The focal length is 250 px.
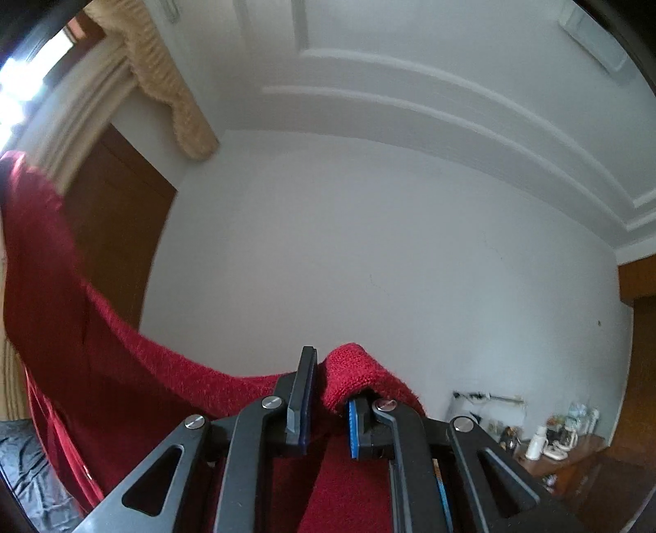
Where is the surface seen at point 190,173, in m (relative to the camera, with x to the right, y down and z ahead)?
(-1.197, -0.956, 1.780)

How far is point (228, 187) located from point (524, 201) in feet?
8.653

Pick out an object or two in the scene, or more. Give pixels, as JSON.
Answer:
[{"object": "garment", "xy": [353, 368]}, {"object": "cluttered wooden side table", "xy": [578, 452]}]

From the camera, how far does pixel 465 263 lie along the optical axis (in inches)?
66.53

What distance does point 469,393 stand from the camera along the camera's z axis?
1.530 meters

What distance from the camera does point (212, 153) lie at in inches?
71.28

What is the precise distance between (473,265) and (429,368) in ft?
2.717

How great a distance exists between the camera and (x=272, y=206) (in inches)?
68.32

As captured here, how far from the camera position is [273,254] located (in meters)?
1.669

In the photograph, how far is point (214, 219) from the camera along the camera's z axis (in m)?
1.709

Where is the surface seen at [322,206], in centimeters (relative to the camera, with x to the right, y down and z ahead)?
(-6.0, -55.7, 174.1)

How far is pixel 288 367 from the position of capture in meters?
1.536

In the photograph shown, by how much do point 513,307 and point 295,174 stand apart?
200.1 centimetres

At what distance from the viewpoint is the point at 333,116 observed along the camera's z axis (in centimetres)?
165.3

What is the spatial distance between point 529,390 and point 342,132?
2668 millimetres
